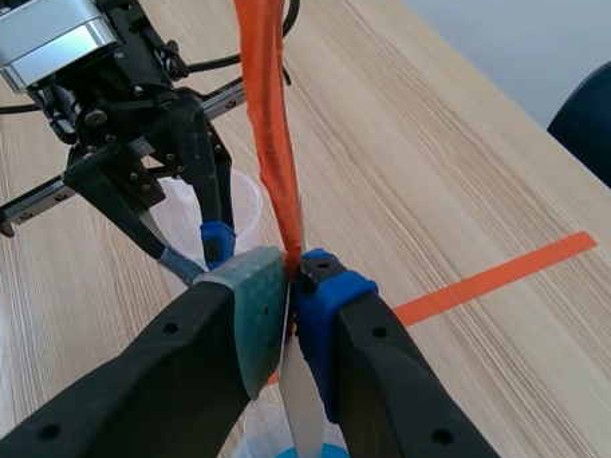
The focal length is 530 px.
### Estimate, in the real 3D scene, the distance from point (52, 40) to point (546, 74). Report lengths in cm. No need to be exact. Say it as you would aloud.
ninety-five centimetres

### Distance from camera to point (503, 386): does it exceed 60 centimetres? Reply YES or NO.
NO

### depth check: point (52, 40) beyond point (381, 271)? Reply YES or NO.
NO

### Answer this for the image: point (546, 74) closer to the camera than point (390, 101)? Reply YES or NO.
NO

### I need the actual distance from point (503, 386) to point (381, 271), not the on-screen one. Report lengths in cm. No need to be exact. Say it as you would aloud.
fourteen centimetres

### Give the 3D distance separating point (390, 101) and point (574, 259). Report lengths in cm. No need to be exact. Say it as you would aloud.
twenty-seven centimetres

### Is the camera more than 140 centimetres away from point (559, 133)? Reply YES or NO.
NO

### Tell me the distance between the camera and point (574, 259). Report lengths in cm. No need to be exact. Say it as you would aloud.
forty-six centimetres

